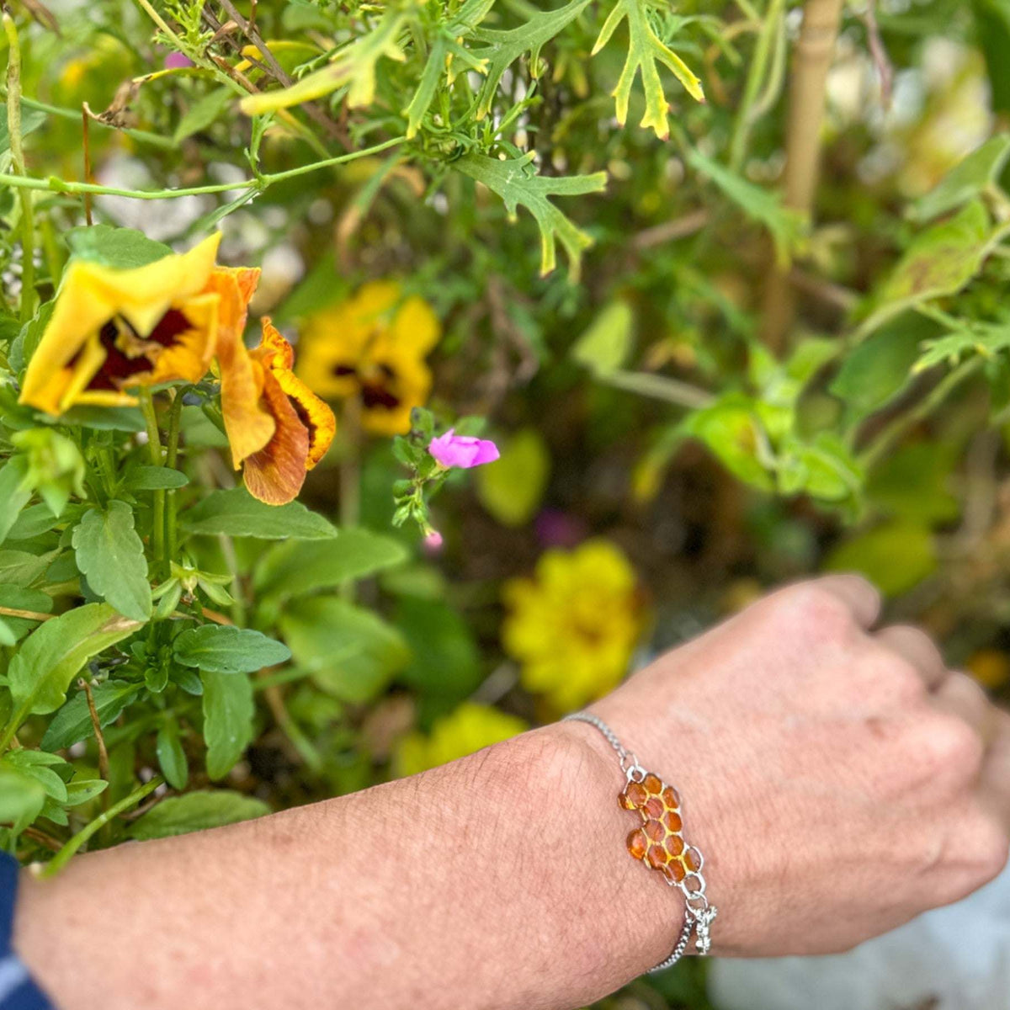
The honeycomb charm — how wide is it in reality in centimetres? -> 1.4
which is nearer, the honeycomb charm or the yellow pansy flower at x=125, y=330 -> yellow pansy flower
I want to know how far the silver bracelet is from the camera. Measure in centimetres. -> 33.8
